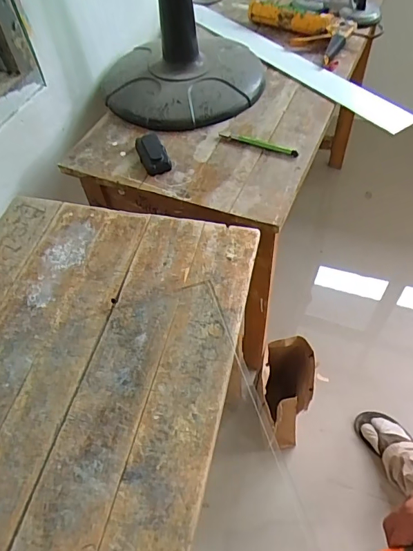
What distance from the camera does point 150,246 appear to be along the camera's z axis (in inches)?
28.20

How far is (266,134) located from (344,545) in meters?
1.014

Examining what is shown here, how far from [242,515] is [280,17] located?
4.663 ft

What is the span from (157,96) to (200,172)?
23.7 cm

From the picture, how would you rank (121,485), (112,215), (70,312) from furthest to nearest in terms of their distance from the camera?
(112,215)
(70,312)
(121,485)

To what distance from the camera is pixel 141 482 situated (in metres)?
0.497

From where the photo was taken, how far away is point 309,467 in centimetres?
115.6

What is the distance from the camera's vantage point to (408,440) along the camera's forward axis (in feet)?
3.700

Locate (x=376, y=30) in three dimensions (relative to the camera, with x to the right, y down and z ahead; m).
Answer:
(0.533, -0.767, 1.320)

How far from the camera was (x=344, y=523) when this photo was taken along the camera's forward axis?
1.076 m

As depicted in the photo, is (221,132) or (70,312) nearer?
(70,312)

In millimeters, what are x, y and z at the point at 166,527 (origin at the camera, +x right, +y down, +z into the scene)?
(-44, 281, 469)

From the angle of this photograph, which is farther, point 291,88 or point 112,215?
point 291,88

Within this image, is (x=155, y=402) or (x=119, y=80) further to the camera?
(x=119, y=80)

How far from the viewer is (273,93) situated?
1.032m

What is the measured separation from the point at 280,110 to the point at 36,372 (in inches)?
30.05

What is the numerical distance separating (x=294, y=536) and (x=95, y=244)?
888mm

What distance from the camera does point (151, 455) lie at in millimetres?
515

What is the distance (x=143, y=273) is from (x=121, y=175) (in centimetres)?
28.1

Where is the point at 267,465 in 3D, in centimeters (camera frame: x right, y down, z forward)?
(16.8, 52.4, 116.0)

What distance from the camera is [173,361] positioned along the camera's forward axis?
58.4 cm

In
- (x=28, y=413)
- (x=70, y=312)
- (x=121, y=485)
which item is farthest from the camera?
(x=70, y=312)

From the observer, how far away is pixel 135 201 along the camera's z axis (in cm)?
94.6
